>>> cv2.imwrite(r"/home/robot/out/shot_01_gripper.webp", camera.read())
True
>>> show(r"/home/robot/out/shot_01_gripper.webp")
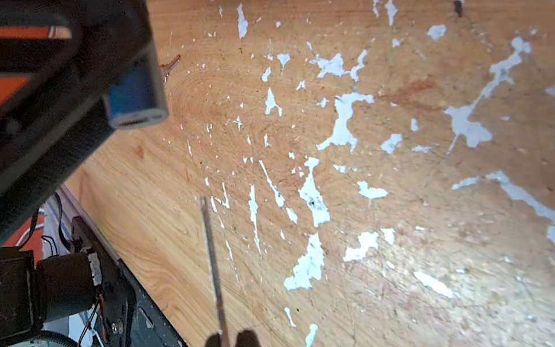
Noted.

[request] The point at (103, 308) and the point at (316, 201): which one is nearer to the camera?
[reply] The point at (316, 201) is closest.
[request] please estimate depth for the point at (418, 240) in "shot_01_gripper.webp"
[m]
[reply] 0.164 metres, roughly.
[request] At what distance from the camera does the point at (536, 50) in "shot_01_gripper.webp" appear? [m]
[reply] Close to 0.129 metres.
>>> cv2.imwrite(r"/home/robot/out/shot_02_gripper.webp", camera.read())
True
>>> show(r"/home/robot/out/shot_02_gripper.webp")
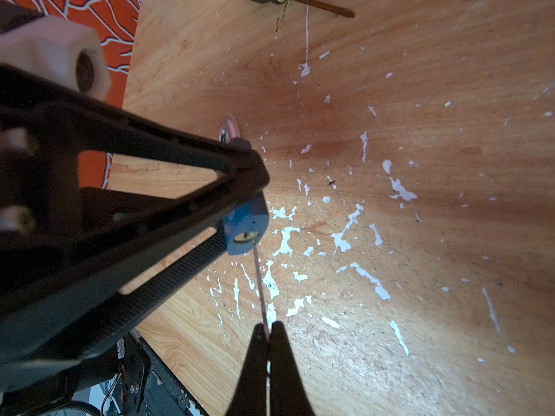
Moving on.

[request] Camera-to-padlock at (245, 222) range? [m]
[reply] Close to 0.087 metres.
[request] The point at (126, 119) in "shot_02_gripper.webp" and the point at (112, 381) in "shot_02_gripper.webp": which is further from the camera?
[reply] Looks like the point at (112, 381) in "shot_02_gripper.webp".
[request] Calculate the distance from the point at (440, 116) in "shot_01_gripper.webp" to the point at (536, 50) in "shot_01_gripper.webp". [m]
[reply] I'd say 0.035 metres.
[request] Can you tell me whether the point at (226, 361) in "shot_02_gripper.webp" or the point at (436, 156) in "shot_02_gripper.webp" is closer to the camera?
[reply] Pretty sure it's the point at (436, 156) in "shot_02_gripper.webp".
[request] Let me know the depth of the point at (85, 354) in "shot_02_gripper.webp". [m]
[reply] About 0.082 metres from the camera.
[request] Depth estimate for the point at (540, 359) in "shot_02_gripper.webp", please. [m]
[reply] 0.119 metres from the camera.
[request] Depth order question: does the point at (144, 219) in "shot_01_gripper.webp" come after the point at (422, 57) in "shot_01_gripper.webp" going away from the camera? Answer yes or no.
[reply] Yes
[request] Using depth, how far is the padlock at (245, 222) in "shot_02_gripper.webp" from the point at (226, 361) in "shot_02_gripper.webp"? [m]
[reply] Roughly 0.218 metres in a straight line.
